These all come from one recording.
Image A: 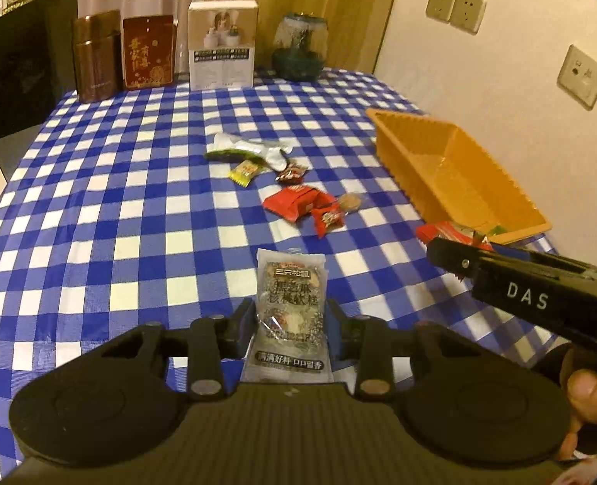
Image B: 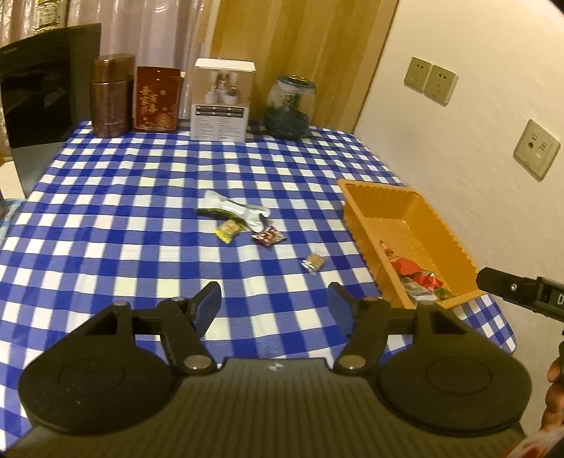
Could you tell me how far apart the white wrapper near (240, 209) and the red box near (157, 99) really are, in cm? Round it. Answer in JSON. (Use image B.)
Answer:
{"estimate_cm": 36}
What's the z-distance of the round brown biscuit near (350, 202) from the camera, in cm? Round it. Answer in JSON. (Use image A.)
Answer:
{"estimate_cm": 33}
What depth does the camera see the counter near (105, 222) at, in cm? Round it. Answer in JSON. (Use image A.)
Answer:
{"estimate_cm": 26}
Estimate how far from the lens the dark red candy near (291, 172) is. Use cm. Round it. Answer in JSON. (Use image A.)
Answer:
{"estimate_cm": 35}
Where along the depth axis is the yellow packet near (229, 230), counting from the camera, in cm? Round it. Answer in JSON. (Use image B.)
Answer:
{"estimate_cm": 38}
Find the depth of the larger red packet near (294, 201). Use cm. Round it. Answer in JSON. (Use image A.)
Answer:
{"estimate_cm": 30}
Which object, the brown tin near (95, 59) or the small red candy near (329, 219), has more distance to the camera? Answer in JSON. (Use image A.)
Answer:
{"estimate": "brown tin"}
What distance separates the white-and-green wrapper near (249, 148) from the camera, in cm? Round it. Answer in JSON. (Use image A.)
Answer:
{"estimate_cm": 36}
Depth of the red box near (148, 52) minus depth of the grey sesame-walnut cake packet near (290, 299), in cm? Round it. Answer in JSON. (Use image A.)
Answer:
{"estimate_cm": 28}
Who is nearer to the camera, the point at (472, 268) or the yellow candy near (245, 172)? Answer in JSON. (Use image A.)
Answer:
{"estimate": "point at (472, 268)"}
